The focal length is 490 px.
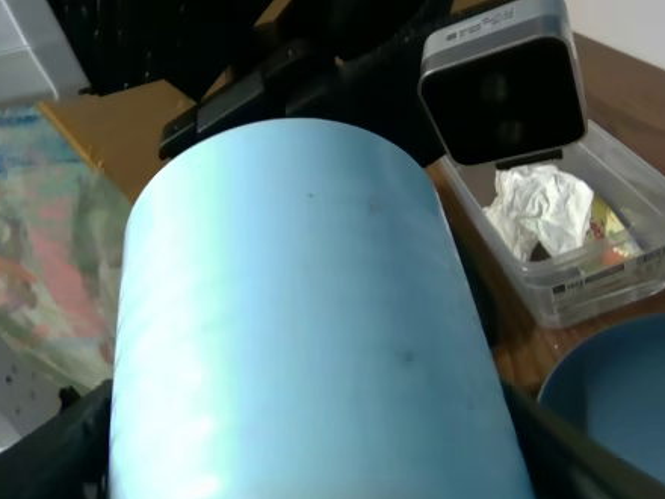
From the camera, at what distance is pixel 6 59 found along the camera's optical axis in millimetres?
185

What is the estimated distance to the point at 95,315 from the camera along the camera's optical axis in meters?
1.096

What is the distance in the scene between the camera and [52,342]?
44.56 inches

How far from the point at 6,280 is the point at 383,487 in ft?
3.908

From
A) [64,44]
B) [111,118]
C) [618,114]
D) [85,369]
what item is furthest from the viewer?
[85,369]

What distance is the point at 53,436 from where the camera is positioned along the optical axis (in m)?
0.072

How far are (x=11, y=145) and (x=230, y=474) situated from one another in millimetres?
1000

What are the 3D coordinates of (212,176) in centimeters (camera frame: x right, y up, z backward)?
(-2.2, 1.4, -9.0)

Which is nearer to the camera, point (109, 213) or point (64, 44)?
point (64, 44)

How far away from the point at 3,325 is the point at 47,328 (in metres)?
0.100

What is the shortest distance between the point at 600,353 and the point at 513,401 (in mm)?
341

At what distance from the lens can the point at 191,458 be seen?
65mm

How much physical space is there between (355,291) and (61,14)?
17.4 cm

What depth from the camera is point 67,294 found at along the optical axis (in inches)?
41.39

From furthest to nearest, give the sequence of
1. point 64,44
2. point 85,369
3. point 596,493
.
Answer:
point 85,369 → point 64,44 → point 596,493

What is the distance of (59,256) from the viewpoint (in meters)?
0.992

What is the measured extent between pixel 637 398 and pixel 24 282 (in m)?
1.104

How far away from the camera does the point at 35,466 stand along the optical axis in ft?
0.216

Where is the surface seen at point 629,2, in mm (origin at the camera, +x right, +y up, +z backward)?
(372, 311, -640)

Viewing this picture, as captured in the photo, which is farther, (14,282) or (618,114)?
(14,282)

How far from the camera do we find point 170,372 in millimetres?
74

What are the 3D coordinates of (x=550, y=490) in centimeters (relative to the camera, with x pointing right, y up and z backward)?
(3.2, -3.5, -7.5)

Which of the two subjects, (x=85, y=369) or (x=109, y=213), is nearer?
(x=109, y=213)
